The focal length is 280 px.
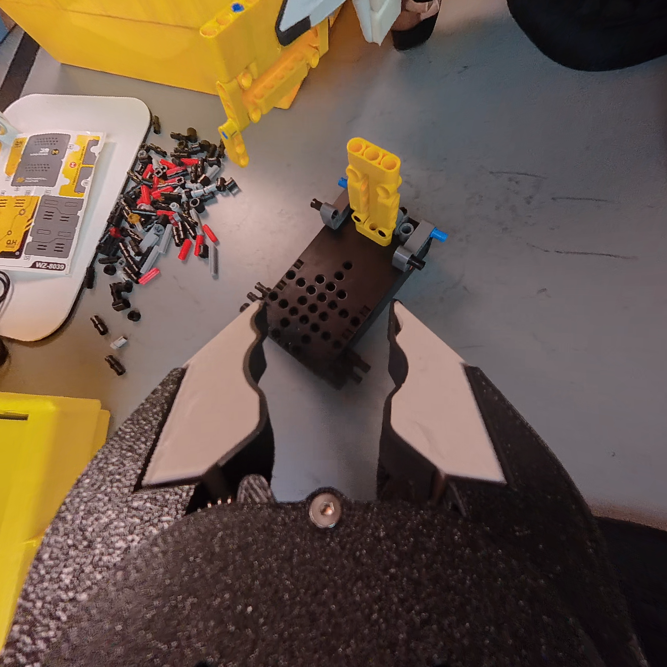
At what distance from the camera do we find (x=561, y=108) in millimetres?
190

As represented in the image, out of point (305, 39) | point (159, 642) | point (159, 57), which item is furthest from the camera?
point (159, 57)

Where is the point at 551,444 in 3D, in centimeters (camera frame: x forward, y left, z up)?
(14.7, -11.5, -5.8)

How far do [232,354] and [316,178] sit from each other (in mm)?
167

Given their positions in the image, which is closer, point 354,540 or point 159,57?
point 354,540

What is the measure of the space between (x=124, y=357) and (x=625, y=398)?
30.5 cm

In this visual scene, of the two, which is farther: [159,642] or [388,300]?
[388,300]

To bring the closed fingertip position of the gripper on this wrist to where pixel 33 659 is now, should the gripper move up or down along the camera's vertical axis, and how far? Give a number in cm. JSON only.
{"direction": "down", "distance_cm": 6.0}

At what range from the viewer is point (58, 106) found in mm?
263

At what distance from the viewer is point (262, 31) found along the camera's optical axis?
121mm

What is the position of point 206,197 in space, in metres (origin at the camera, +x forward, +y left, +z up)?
(0.214, 0.097, 0.104)

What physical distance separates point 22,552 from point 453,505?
185mm

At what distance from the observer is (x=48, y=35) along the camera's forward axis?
24.7 centimetres

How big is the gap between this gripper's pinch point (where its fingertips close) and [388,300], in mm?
35

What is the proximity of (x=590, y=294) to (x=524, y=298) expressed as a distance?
0.035m

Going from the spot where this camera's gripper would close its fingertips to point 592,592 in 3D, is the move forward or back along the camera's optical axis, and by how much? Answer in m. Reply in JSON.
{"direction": "back", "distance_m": 0.107}

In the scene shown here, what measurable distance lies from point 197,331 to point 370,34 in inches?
8.02

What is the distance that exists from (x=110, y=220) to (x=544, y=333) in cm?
31.7

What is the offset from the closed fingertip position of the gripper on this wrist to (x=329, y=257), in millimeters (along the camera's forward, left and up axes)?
(9, 3, 29)

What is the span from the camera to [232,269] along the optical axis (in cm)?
20.1

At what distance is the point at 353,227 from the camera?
0.161 meters

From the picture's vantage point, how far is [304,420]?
16.9cm

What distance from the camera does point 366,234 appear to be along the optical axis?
156 mm

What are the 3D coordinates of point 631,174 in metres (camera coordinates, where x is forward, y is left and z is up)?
(0.173, -0.184, 0.098)

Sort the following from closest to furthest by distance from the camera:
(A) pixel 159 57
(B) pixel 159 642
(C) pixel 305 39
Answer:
1. (B) pixel 159 642
2. (C) pixel 305 39
3. (A) pixel 159 57

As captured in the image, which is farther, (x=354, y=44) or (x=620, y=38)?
(x=354, y=44)

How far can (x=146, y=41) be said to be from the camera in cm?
21.3
